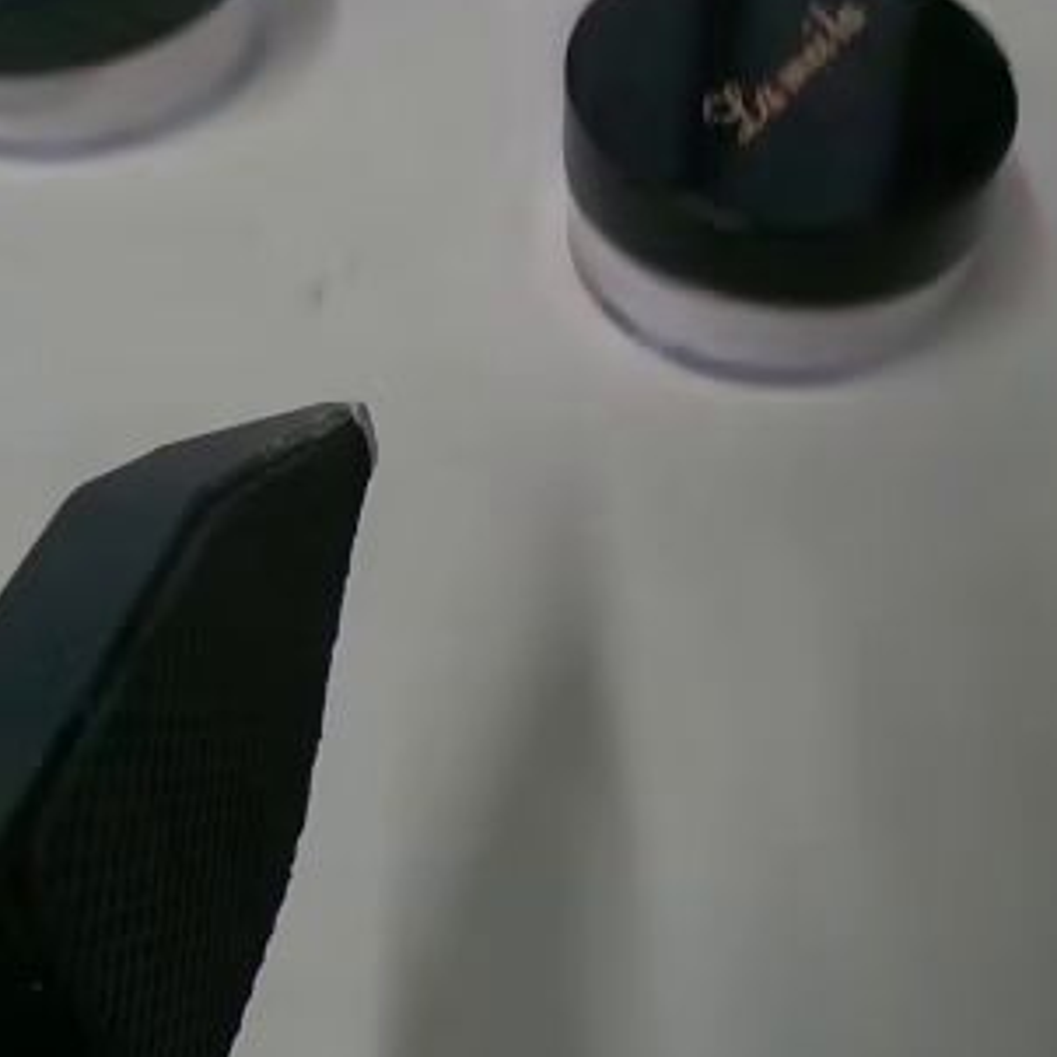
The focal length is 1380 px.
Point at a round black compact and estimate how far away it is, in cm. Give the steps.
Location: (789, 110)
Edges: (568, 159), (1002, 159)
Size in the image = 1002 - 568 = 434 px
True size ≈ 5.0 cm
Depth = focal length · true size / size in the image = 1380 · 5.0 / 434 = 15.9 cm
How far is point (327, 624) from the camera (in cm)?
9.2
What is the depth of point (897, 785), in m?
0.14
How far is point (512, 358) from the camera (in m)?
0.17
